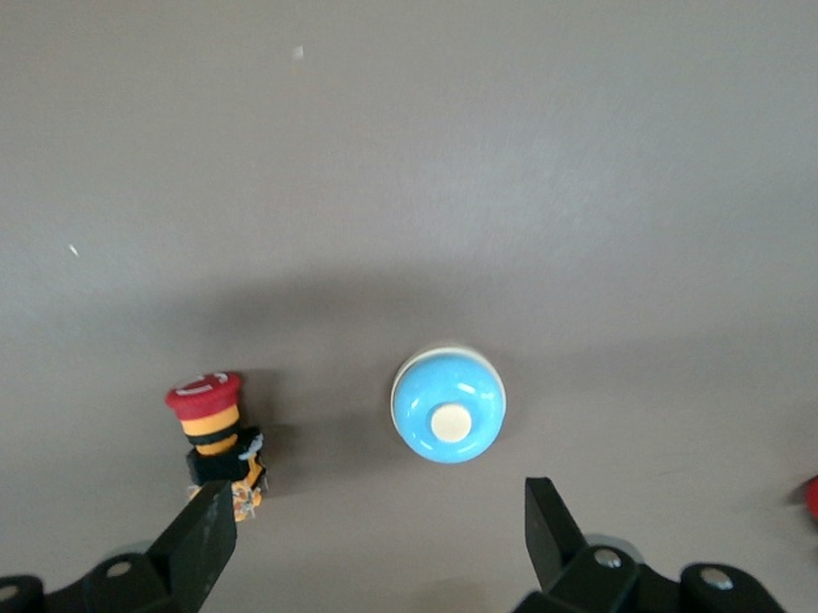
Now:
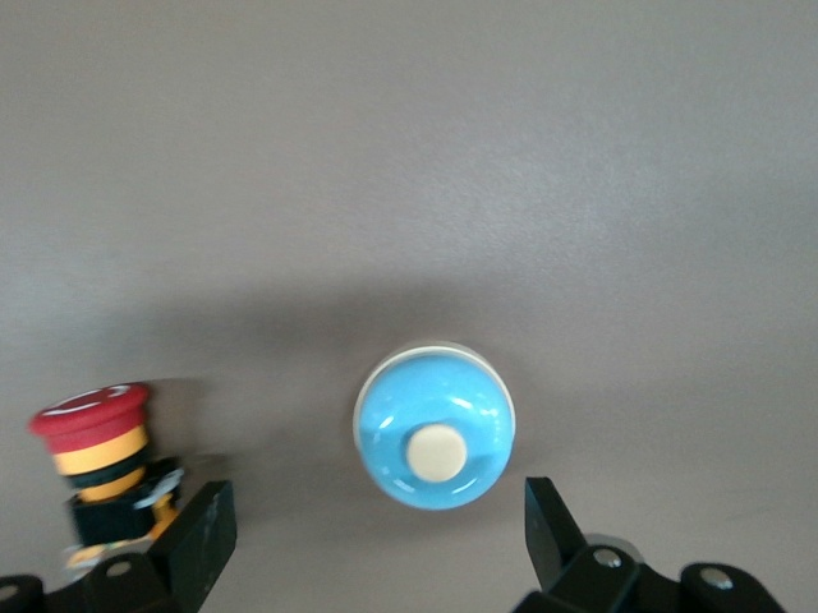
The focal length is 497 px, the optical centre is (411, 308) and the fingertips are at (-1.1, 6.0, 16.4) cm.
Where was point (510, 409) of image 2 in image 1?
[502, 393]
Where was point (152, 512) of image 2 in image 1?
[248, 463]
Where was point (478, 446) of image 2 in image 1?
[480, 418]
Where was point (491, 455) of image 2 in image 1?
[489, 424]
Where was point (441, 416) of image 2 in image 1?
[454, 398]
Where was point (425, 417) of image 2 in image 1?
[442, 399]
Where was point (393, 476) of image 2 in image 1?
[420, 440]
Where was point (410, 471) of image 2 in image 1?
[433, 436]
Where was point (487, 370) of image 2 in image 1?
[487, 367]
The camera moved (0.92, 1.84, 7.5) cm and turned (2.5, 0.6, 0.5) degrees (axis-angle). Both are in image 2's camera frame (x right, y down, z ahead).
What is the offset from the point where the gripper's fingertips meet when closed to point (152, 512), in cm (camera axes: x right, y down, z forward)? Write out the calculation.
Same point in image 1: (248, 463)
Lens distortion: small
With the camera's turn undone = (248, 463) rotated by (-2.5, -0.6, -0.5) degrees = (241, 489)
Parallax in x = 241 − 152 = 89 px
Pixels from centre = 241 − 411 = -170 px
Depth = (focal length × move right − pixels from centre × move ahead) ÷ parallax = (497 × 0.92 − (-170) × 7.5) ÷ 89 = (457.24 − (-1275)) ÷ 89 = 1732.24 ÷ 89 = 19.5 cm
Right of the camera ≈ -10.3 cm
Down from the camera ≈ 8.2 cm
Offset = (right, down, depth) − fingertips = (-10.3, 8.2, 19.5) − (-1.1, 6.0, 16.4) = (-9.2, 2.2, 3.1) cm
Would the fingertips close on that exact spot? no
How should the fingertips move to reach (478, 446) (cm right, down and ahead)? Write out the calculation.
Same point in image 1: (480, 418)
Lens distortion: small
With the camera's turn undone = (480, 418) rotated by (-2.5, -0.6, -0.5) degrees = (476, 440)
Parallax in y = 440 − 446 = -6 px, too small to triangulate
Depth by eye ≈ 17.4 cm
Right of the camera = (x − centre x) × depth ÷ focal length = (478 − 411) × 17.4 ÷ 497 = 2.3 cm
Down from the camera = (y − centre y) × depth ÷ focal length = (446 − 308) × 17.4 ÷ 497 = 4.8 cm
Offset = (right, down, depth) − fingertips = (2.3, 4.8, 17.4) − (-1.1, 6.0, 16.4) = (3.4, -1.2, 1.0) cm
Would the fingertips close on that exact spot? maybe
